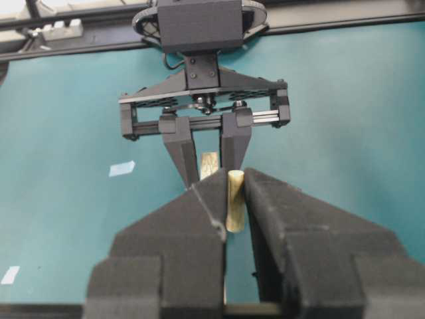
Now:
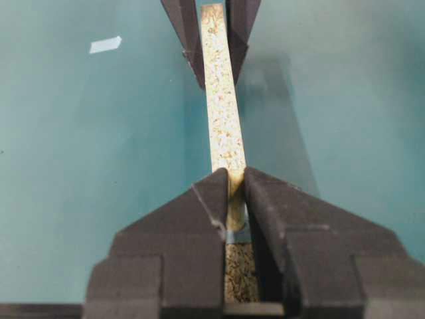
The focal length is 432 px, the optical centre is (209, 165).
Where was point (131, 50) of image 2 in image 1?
[142, 175]
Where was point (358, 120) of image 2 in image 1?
hidden
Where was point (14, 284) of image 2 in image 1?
out of view
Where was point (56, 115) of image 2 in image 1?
[80, 233]
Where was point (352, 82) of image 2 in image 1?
hidden
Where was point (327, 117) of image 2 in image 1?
hidden
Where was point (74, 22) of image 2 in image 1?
[97, 146]
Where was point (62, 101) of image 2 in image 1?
[85, 220]
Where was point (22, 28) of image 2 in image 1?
[54, 149]
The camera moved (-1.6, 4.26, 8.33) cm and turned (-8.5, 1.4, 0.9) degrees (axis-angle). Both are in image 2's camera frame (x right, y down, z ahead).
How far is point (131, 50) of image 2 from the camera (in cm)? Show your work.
In image 1: (142, 175)
Lens distortion: small
Without the rotation = (142, 175) rotated by (8.5, -1.4, -0.9) degrees = (130, 112)
Disparity in y = 112 - 50 = 62 px
Pixels from centre = 112 - 165 = -53 px
Depth = (focal length * move down - pixels from centre * move ahead) / disparity = (432 * 4.26 - (-53) * 8.33) / 62 = (1840.32 - (-441.49)) / 62 = 2281.81 / 62 = 36.8 cm
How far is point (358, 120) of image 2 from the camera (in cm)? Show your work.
In image 1: hidden, so can't triangulate
Depth by eye: about 28.1 cm
